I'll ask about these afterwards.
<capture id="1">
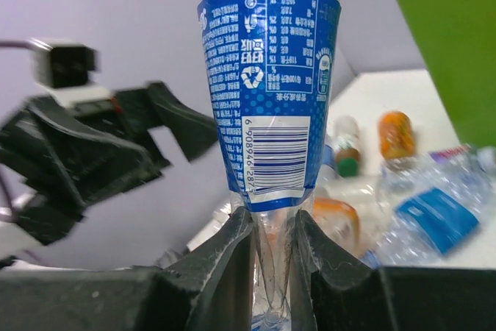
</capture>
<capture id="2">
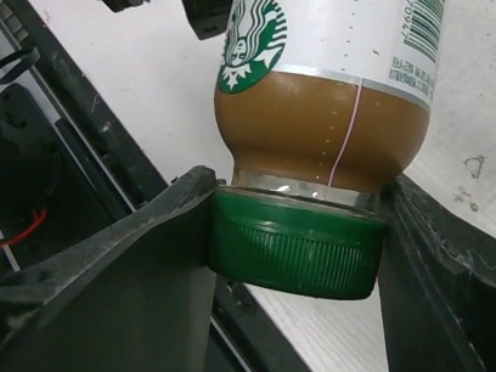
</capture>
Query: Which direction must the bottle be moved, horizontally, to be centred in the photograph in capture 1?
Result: Left
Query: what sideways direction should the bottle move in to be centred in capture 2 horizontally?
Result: Left
